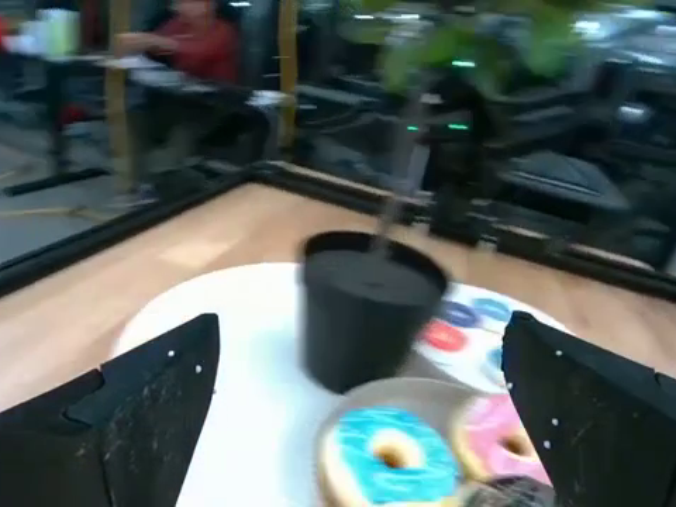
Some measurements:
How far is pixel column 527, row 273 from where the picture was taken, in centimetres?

68.8

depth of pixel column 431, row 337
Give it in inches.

17.0

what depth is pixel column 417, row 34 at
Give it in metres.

0.253

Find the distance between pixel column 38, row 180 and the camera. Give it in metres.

2.456

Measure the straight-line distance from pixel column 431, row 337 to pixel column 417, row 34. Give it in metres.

0.271

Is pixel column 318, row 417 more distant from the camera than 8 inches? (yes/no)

Yes.

